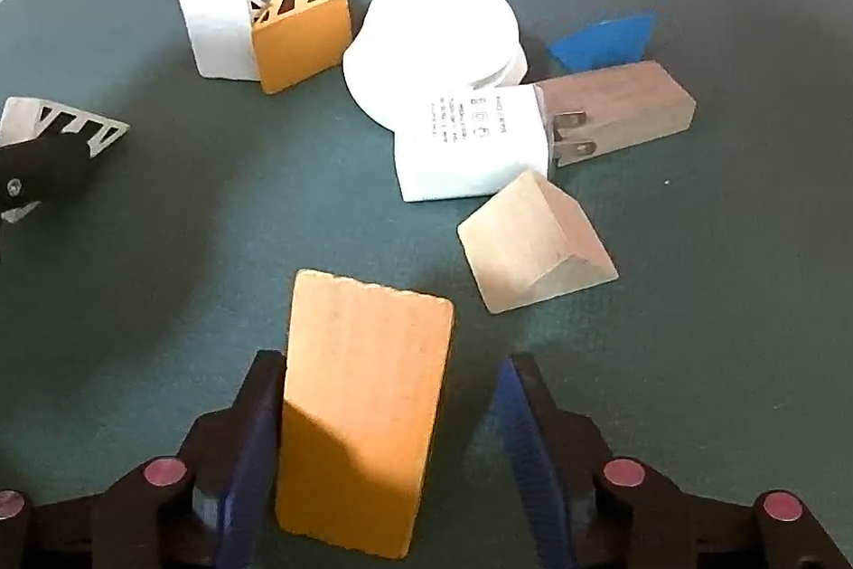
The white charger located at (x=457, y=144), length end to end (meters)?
about 0.043 m
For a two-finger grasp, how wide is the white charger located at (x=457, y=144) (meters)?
about 0.031 m
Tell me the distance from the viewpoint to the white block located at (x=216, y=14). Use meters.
about 0.189 m
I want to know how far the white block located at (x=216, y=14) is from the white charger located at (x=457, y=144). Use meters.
about 0.106 m
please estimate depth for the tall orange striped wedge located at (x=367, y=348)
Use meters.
about 0.098 m
